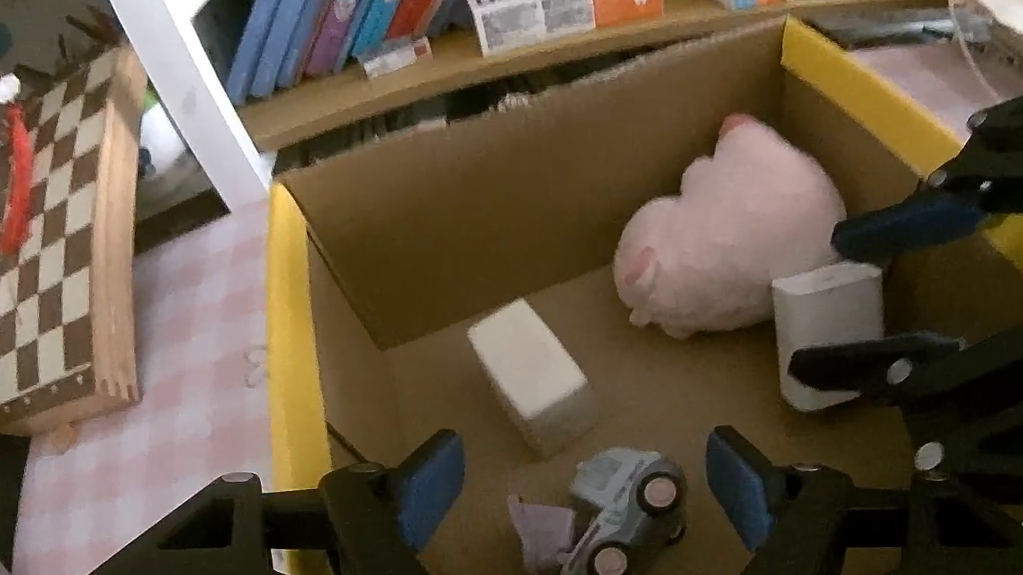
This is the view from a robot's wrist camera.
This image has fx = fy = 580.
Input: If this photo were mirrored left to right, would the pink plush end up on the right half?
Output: no
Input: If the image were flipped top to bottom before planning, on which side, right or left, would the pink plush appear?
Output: right
